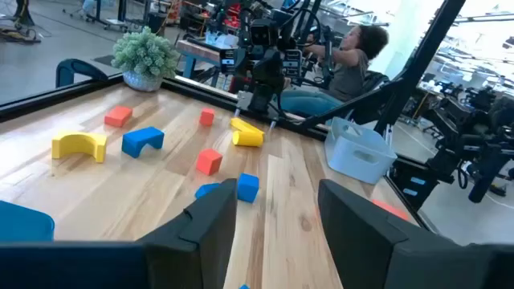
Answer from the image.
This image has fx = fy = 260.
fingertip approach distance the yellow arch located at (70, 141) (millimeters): 242
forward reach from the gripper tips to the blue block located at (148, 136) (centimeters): 30
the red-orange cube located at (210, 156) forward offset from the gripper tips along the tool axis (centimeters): 30
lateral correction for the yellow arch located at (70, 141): left
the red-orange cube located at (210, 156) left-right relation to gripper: left
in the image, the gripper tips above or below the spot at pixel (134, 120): below
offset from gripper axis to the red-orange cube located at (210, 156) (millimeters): left: 91, down: 106
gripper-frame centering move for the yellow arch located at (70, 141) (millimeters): left: 273, down: 60
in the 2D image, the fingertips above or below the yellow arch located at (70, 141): below
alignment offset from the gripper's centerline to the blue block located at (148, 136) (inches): left: 7, down: 3
